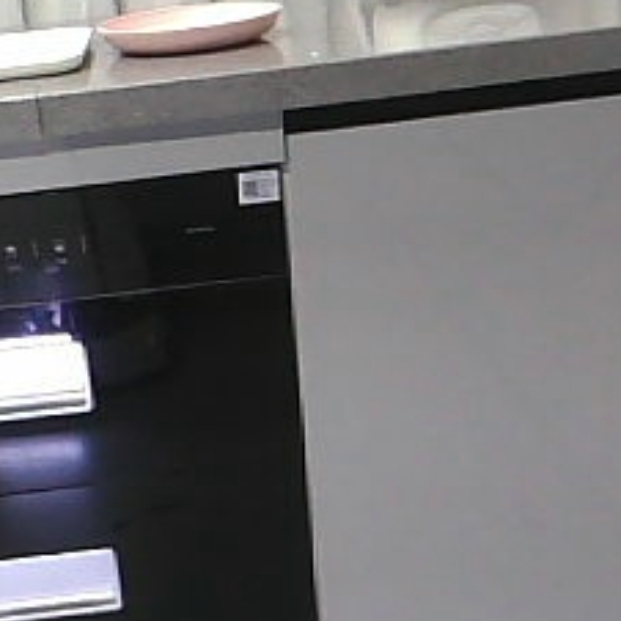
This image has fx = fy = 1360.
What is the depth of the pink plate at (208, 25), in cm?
140.8
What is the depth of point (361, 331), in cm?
137.5
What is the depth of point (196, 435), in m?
1.419
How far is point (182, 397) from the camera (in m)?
1.400
